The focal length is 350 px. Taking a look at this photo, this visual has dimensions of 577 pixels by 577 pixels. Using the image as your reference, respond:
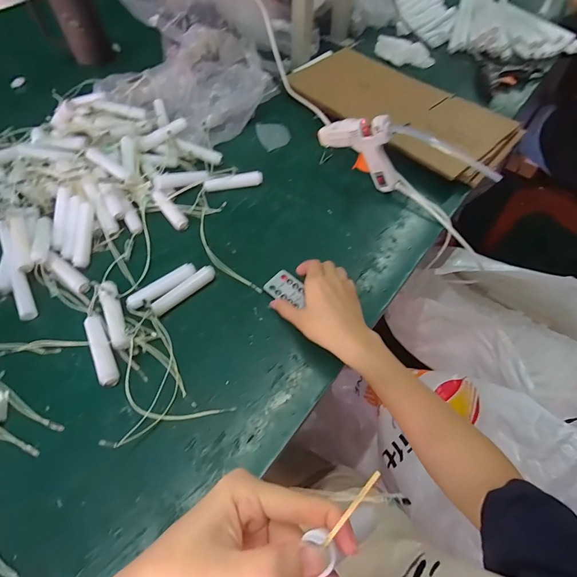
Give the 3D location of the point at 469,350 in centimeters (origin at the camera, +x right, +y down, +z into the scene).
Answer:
(34.3, 11.6, 66.8)

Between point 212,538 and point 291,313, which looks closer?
point 212,538

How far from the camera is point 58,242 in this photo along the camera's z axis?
1.569 feet

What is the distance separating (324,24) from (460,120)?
1.530ft

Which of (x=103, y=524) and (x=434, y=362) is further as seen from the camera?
(x=434, y=362)

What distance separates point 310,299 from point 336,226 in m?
0.174

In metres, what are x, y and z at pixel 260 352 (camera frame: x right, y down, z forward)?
(-0.033, 0.075, 0.412)

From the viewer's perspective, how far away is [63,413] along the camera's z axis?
37.5 cm

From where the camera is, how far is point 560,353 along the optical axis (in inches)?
27.10

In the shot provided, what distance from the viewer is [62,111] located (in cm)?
56.8

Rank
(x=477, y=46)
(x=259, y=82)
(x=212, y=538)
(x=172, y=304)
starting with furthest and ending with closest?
(x=477, y=46) → (x=259, y=82) → (x=172, y=304) → (x=212, y=538)

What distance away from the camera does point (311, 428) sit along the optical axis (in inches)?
32.70

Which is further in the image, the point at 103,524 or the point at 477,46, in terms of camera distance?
the point at 477,46

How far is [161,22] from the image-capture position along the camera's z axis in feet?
2.112

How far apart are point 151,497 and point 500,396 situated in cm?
51.3

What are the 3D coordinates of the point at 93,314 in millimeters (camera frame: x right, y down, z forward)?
(-236, 31, 426)

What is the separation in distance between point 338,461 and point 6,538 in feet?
2.050

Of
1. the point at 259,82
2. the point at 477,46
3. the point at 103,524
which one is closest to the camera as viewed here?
the point at 103,524

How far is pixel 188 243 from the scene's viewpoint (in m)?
0.498

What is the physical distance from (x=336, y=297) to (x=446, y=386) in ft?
1.287

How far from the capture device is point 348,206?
0.555 m

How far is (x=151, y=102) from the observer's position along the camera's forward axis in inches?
24.48

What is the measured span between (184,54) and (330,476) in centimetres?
76.1
